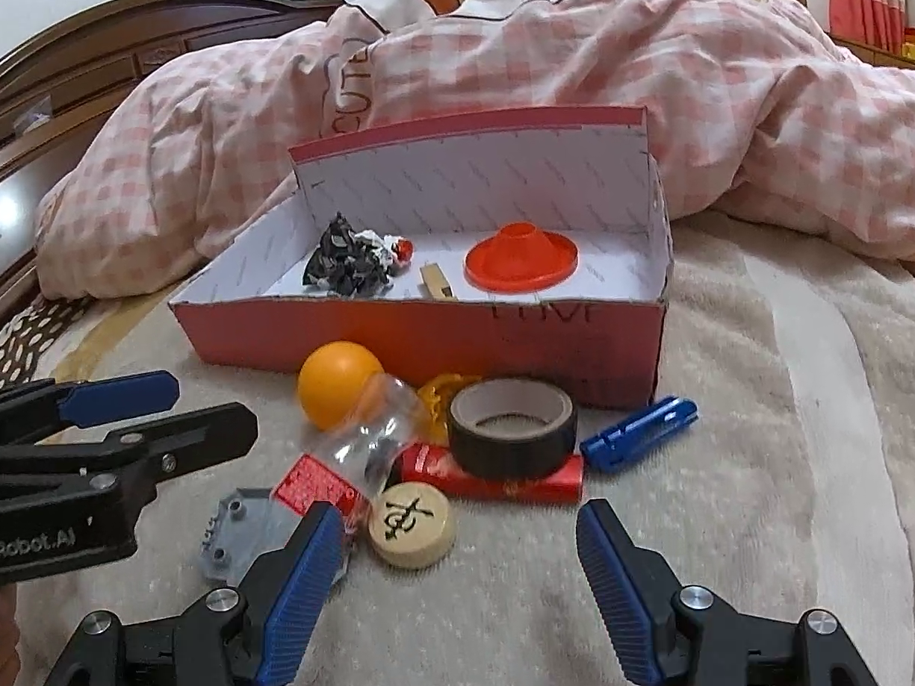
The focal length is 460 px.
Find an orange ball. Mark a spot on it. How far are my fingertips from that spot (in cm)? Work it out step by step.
Where the fingertips would meet: pixel (465, 515), depth ~ 12.9 cm
Orange ball: pixel (337, 381), depth ~ 18.1 cm
Forward = object depth - fingertip depth = 18.1 - 12.9 = 5.2 cm
Right of the fingertips ~ -5.1 cm
Down from the fingertips ~ -4.0 cm
Total distance = sqrt(forward**2 + right**2 + down**2) = sqrt(5.2**2 + (-5.1)**2 + (-4.0)**2) = 8.3 cm
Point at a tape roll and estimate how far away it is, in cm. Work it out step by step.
Pixel: (512, 437)
Edge pixels: (447, 429), (577, 429)
Size in pixels = 577 - 447 = 130 px
Real size ~ 4.6 cm
Depth = focal length * real size / size in pixels = 460 * 4.6 / 130 = 16.3 cm
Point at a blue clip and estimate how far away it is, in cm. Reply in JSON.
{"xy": [641, 441], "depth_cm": 16.1}
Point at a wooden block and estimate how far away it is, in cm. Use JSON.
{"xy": [438, 281], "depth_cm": 25.8}
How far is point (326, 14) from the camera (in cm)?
141.2
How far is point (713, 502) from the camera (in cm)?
14.4
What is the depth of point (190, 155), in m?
0.348
